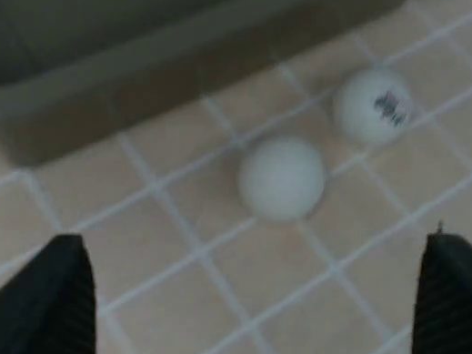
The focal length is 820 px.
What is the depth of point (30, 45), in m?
0.434
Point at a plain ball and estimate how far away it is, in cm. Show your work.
Location: (284, 171)
Opposite edges: (238, 179), (325, 179)
Apparent size = 325 - 238 = 87 px
True size ≈ 4.0 cm
Distance = focal length * true size / apparent size = 820 * 4.0 / 87 = 37.7 cm
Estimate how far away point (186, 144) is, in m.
0.411
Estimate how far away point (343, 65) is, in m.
0.464
